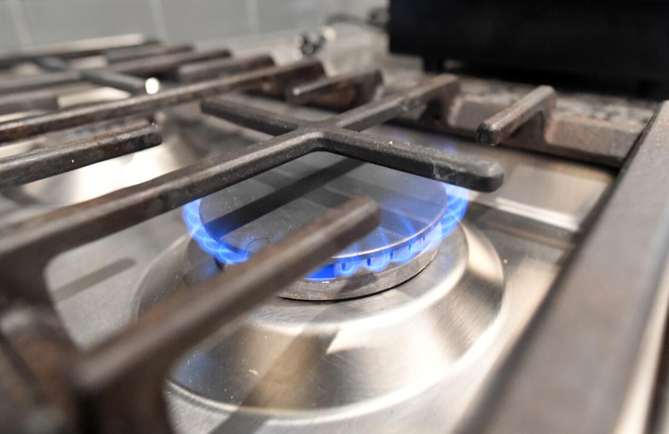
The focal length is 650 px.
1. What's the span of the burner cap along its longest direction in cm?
8.0 cm
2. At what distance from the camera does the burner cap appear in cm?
20.6 cm
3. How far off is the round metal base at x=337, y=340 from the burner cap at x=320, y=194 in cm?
5.4 cm
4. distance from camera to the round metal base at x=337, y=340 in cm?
16.9 cm
